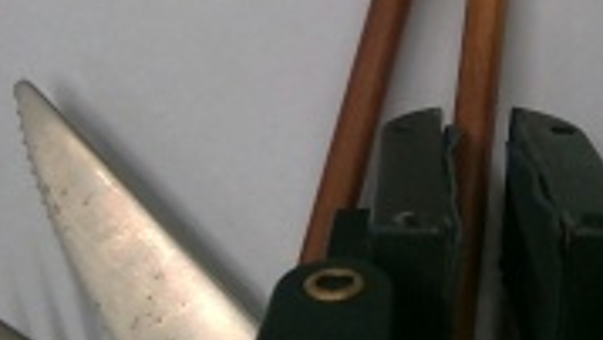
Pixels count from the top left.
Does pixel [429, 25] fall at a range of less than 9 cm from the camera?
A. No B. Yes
A.
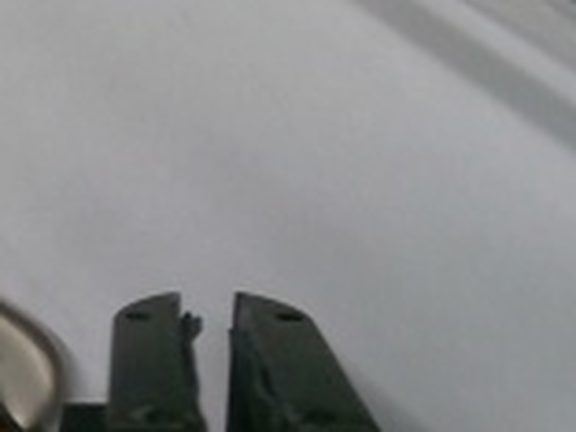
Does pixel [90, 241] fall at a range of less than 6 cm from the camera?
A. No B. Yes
A.
